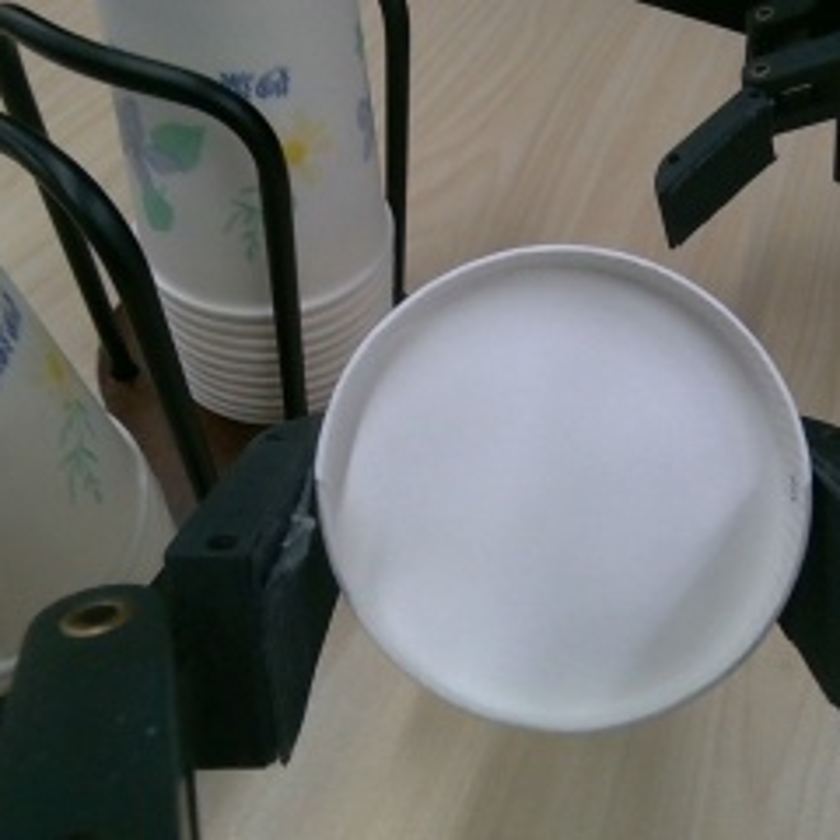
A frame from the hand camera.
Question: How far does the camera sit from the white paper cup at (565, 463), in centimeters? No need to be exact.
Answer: 9

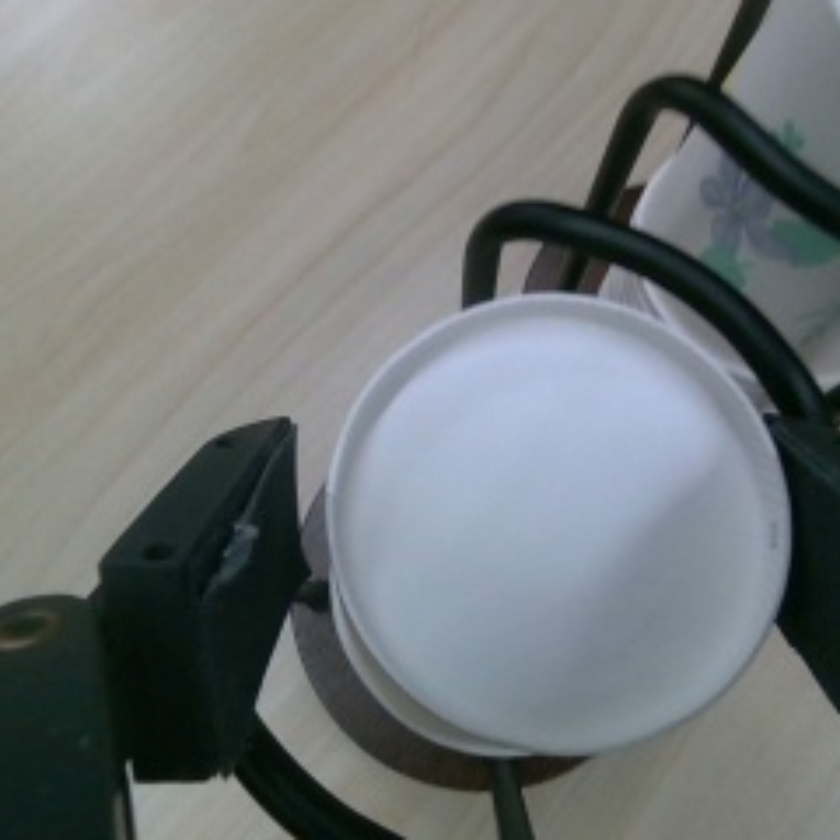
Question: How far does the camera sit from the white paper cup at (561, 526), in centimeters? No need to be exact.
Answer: 8

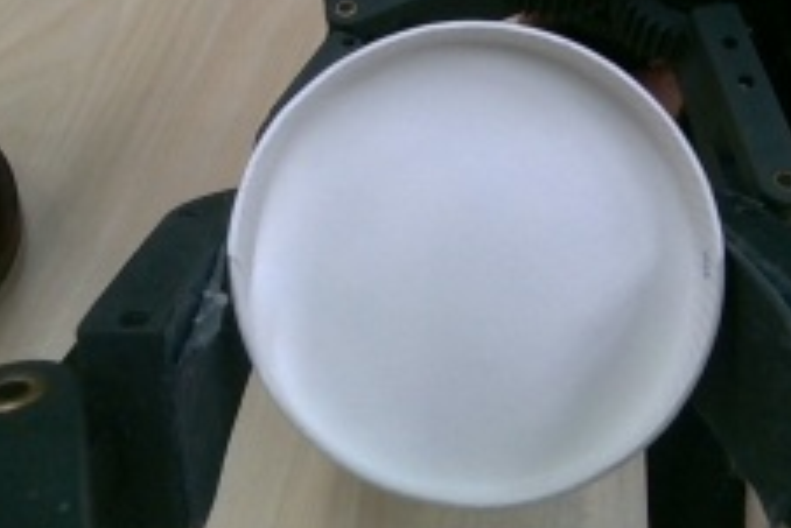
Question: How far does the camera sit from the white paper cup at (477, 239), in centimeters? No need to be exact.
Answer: 8

